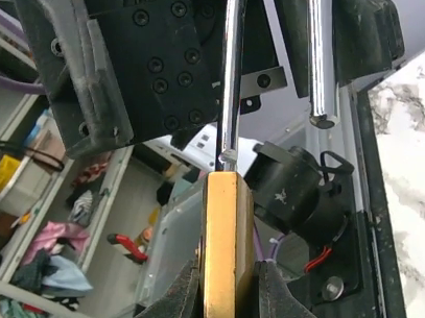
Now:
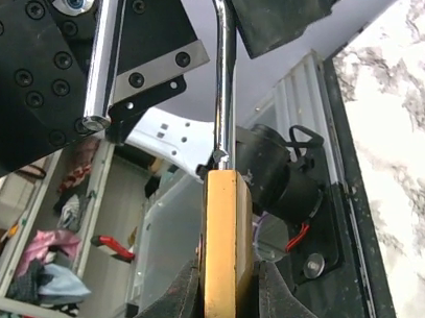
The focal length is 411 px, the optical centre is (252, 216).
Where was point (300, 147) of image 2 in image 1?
[328, 172]
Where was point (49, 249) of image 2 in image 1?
[57, 241]
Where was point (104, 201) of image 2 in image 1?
[117, 200]
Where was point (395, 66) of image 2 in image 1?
out of view
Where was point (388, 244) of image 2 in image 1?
[410, 276]
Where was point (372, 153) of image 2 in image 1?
[400, 186]
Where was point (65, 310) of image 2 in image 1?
[65, 303]
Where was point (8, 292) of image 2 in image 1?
[13, 278]
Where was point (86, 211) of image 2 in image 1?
[97, 207]
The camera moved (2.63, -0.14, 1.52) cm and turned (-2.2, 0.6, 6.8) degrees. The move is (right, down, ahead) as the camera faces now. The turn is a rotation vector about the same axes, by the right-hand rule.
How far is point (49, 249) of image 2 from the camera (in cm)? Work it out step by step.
Match in image 1: (57, 241)
Lens distortion: small
With the camera's turn undone = (57, 241) rotated by (2.2, -0.6, -6.8) degrees = (56, 249)
Shift in x = 56 - 49 = 7 px, too small to triangulate
Estimated depth: about 200.1 cm
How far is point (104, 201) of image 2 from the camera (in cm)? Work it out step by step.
Match in image 1: (117, 200)
Lens distortion: small
With the camera's turn undone = (117, 200) rotated by (2.2, -0.6, -6.8) degrees = (110, 201)
Shift in x = 110 - 104 = 6 px, too small to triangulate
Estimated depth: about 262.1 cm
